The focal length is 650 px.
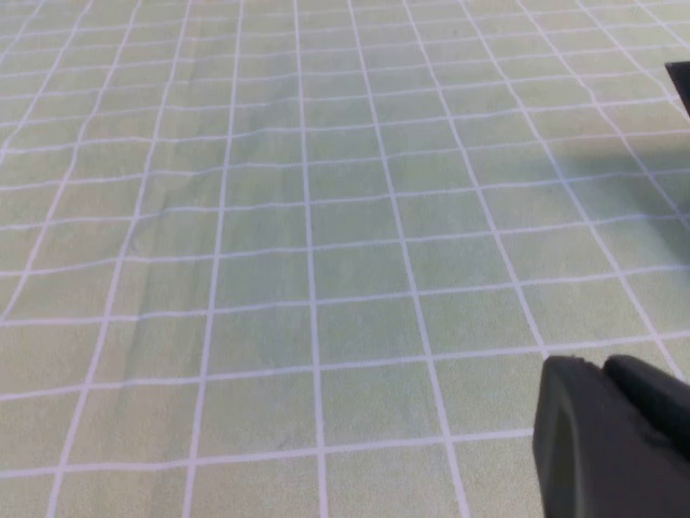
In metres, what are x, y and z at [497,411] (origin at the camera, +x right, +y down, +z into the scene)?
(0.061, 0.056, 0.254)

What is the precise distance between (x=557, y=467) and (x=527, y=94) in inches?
14.72

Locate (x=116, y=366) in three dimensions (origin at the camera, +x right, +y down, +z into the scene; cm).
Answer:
(-9.7, 4.3, 28.3)

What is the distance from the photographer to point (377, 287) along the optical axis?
30.8 centimetres

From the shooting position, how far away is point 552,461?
10.3 cm

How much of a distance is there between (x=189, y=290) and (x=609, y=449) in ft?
0.844

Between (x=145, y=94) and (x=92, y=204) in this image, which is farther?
(x=145, y=94)

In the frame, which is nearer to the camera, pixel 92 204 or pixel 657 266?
pixel 657 266

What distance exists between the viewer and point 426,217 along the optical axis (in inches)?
13.54

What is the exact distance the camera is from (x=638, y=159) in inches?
14.58

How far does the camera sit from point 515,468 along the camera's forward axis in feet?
0.776

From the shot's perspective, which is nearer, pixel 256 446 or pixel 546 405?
pixel 546 405

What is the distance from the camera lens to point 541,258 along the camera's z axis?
1.034 ft

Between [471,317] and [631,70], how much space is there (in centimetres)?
26.3

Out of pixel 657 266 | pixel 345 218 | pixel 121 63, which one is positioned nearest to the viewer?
pixel 657 266

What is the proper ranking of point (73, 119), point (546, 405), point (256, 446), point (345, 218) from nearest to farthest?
point (546, 405) < point (256, 446) < point (345, 218) < point (73, 119)

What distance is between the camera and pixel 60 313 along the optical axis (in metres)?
0.308

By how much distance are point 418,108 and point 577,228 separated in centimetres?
14.7

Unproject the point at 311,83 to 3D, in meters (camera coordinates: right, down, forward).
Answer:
(-0.021, -0.131, 0.463)

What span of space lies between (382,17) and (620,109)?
219 mm

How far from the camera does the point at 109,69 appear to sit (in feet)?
1.621

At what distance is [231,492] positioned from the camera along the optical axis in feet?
0.776

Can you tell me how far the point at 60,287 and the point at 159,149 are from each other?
4.83 inches
